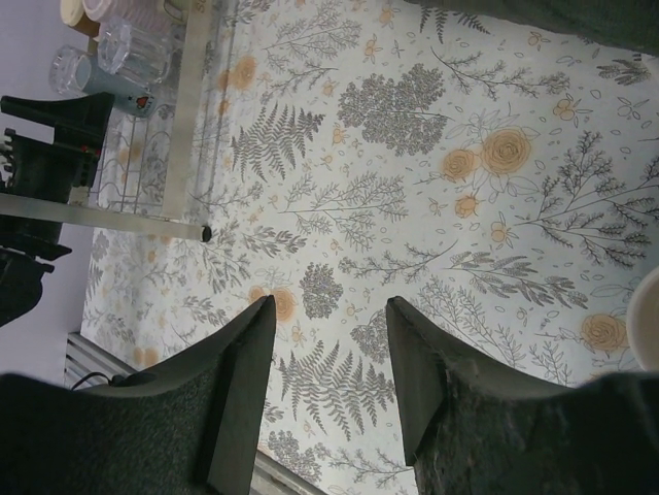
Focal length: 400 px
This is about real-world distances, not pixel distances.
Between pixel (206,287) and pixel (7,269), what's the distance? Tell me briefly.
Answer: 0.220 meters
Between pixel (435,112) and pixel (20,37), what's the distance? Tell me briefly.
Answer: 0.720 meters
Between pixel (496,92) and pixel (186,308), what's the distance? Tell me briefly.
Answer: 0.478 meters
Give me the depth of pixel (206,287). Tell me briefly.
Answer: I'd say 0.559 meters.
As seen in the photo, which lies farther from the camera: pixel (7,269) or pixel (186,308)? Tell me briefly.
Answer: Probably pixel (186,308).
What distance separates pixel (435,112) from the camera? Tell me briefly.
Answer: It's 0.378 meters away.
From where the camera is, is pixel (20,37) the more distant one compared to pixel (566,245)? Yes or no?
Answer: Yes.
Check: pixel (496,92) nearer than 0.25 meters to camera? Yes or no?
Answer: No.
